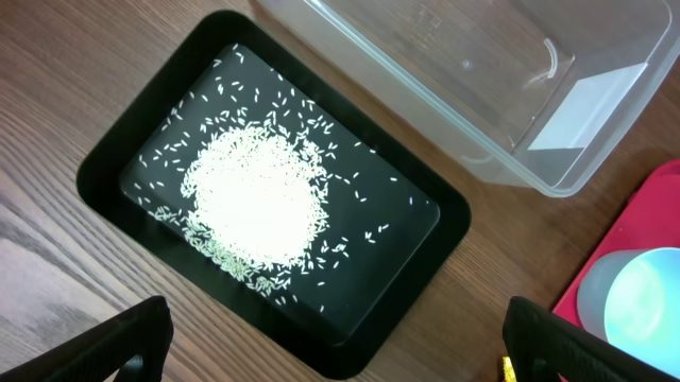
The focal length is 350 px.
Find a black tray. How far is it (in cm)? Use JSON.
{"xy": [334, 337], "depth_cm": 31.4}
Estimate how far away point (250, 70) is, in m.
0.30
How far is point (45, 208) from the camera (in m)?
0.29
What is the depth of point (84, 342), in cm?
6.7
